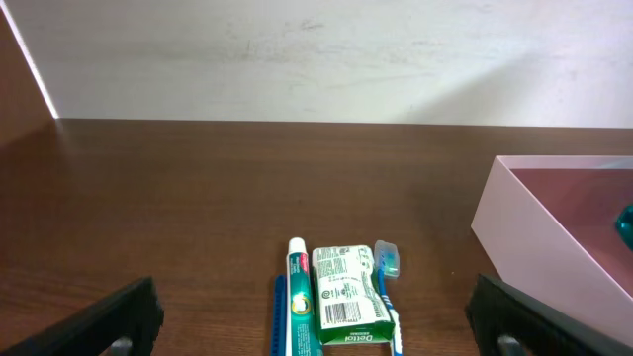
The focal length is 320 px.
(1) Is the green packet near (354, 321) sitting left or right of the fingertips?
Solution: right
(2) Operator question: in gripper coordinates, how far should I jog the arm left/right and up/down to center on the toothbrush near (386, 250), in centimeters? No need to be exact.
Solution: 7cm to the right, then 13cm down
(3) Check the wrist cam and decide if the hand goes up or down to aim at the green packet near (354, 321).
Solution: down
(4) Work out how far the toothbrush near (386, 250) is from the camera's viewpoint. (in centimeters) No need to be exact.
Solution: 32cm
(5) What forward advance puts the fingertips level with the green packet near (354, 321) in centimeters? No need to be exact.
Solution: 9cm
